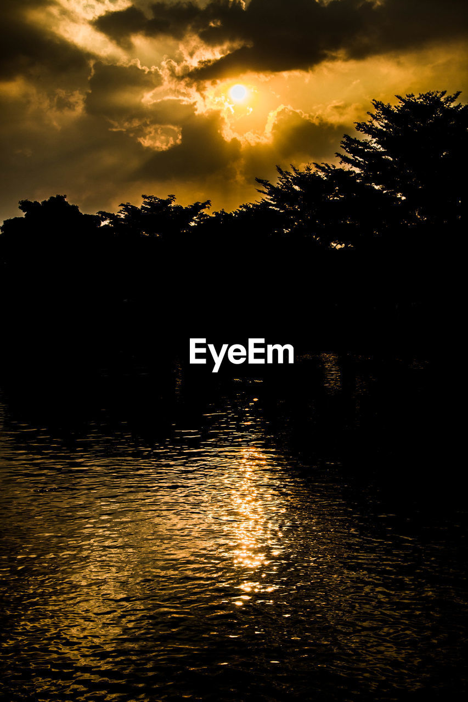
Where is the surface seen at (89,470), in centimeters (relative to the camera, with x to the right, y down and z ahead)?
(-186, 154, 888)

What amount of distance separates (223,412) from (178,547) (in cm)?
834

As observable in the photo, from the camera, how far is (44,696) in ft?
11.5

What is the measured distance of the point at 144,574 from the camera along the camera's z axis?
5133 millimetres

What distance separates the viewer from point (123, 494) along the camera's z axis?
7.52 m

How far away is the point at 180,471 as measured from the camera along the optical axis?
8.77 m

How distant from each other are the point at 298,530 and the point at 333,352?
1020 inches

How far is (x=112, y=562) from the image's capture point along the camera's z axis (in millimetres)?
5375

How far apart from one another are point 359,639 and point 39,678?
182 centimetres

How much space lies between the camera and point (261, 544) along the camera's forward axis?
583 centimetres

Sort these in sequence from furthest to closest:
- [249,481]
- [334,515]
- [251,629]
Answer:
1. [249,481]
2. [334,515]
3. [251,629]

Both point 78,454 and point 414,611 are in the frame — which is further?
point 78,454

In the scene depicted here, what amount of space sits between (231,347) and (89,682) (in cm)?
3120

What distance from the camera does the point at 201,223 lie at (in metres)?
59.4

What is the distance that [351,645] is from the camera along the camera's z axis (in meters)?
3.99

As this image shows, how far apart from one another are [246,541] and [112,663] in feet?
7.25

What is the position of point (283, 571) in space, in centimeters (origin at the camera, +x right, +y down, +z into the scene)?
(37, 166, 519)

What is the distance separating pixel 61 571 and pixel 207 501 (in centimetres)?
231

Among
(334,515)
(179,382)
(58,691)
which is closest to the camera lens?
(58,691)

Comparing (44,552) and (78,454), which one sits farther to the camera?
(78,454)

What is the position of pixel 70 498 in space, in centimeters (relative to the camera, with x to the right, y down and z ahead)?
(-176, 158, 741)

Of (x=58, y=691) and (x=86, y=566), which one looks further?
(x=86, y=566)

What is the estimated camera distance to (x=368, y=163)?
4403 cm
